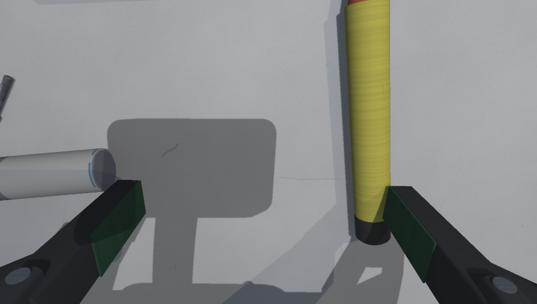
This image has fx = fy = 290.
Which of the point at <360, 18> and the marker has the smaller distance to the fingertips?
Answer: The marker
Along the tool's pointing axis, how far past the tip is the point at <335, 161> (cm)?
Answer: 1.7 cm
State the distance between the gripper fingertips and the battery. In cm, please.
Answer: 8.2 cm
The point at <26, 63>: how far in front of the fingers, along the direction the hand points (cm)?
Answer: 1.7 cm
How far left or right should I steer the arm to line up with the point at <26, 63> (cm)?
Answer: Left: 9.6 cm
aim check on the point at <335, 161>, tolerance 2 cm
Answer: No
